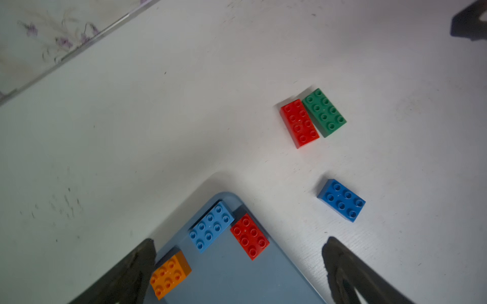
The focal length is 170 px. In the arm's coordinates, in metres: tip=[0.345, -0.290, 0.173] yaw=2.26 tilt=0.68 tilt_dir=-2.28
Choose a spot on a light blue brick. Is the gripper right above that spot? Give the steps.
Light blue brick: pixel (211, 225)
Going straight down, the gripper lands at: (255, 209)
Gap right in the image: about -0.063 m
Gap up in the image: about -0.020 m
Image right, in the arm's axes = (cos(yaw), sin(yaw)) = (cos(2.26), sin(2.26)) = (-0.636, 0.772)
Image up, in the arm's axes = (-sin(yaw), cos(yaw)) = (-0.772, -0.636)
Move = gap right * image right + gap up * image up = -0.063 * (-0.636, 0.772) + (-0.020) * (-0.772, -0.636) = (0.056, -0.036) m
New position = tip + move = (0.345, -0.290) + (0.056, -0.036) = (0.401, -0.326) m
Distance to move = sqrt(0.056^2 + (-0.036)^2) = 0.067 m
Lined up (within 0.02 m)? 0.067 >= 0.02, so no
